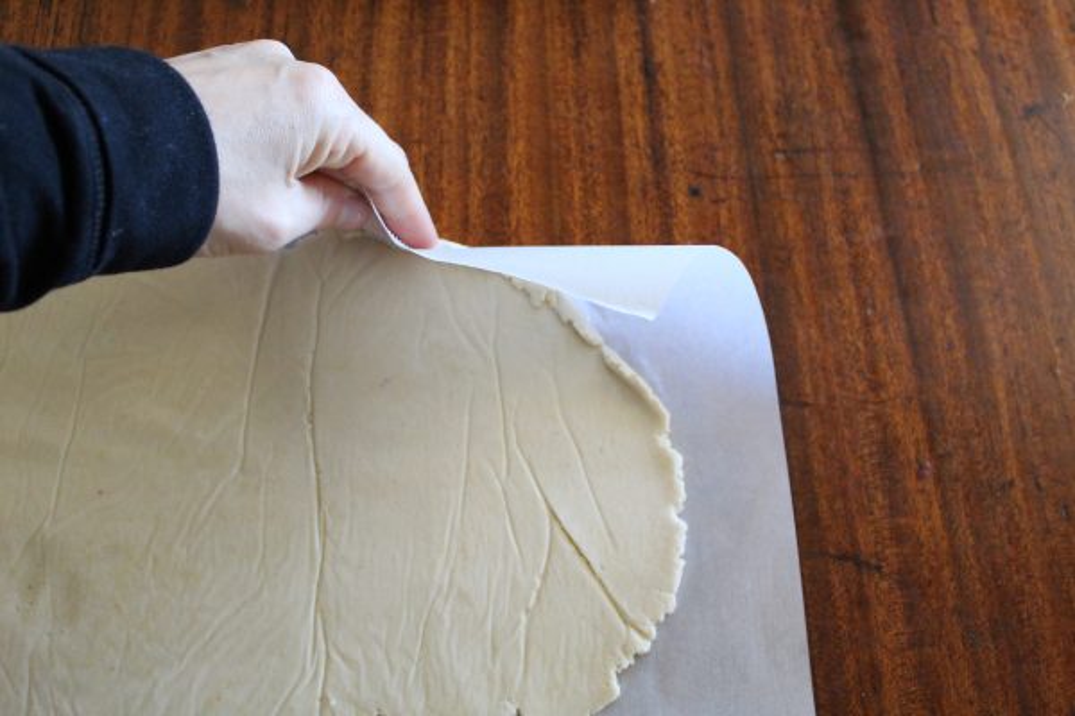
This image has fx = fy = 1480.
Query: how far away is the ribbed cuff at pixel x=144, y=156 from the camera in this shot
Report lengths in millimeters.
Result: 622 mm.
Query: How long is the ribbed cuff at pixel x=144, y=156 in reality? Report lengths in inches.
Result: 3.7 in.
